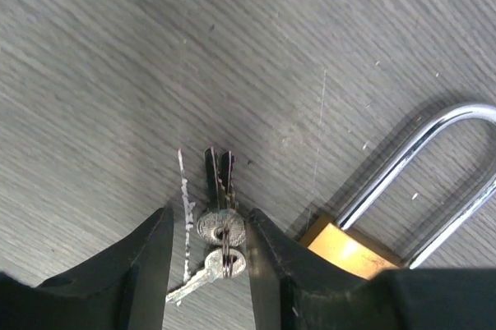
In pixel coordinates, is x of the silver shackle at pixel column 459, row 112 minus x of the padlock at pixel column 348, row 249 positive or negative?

positive

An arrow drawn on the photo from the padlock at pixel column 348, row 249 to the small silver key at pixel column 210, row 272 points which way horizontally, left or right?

left

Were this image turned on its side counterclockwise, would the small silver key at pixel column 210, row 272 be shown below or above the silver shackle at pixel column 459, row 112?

below

